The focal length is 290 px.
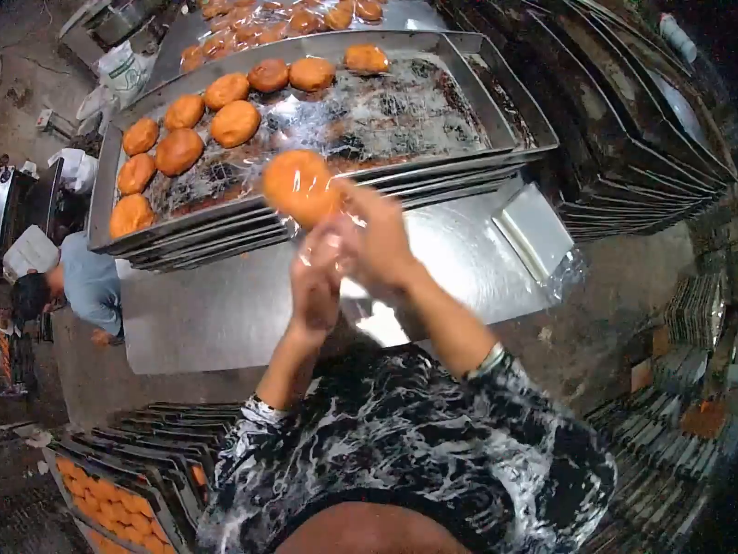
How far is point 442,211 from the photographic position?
636 millimetres

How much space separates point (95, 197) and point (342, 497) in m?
0.662

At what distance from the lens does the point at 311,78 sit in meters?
0.454

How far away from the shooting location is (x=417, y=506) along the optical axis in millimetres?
145

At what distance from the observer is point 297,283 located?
0.302 meters

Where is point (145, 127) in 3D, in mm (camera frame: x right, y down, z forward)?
(-461, -330, 400)

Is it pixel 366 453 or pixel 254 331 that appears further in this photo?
pixel 254 331

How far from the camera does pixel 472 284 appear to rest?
0.614 metres

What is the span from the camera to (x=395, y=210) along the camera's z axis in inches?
11.95

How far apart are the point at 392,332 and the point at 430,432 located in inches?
17.68

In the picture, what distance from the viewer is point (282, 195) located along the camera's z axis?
292mm

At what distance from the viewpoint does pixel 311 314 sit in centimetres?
30.3

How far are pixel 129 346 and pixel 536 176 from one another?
3.946 feet

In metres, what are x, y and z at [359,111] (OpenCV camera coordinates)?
(-0.010, -0.313, 0.475)

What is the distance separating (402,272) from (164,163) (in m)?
0.448

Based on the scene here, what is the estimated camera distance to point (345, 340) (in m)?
0.581

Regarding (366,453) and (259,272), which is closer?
(366,453)

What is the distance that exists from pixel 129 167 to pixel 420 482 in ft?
2.184

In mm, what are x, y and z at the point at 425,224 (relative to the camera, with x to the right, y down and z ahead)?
(129, -118, 632)

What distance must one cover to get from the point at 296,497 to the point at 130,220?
0.508 meters
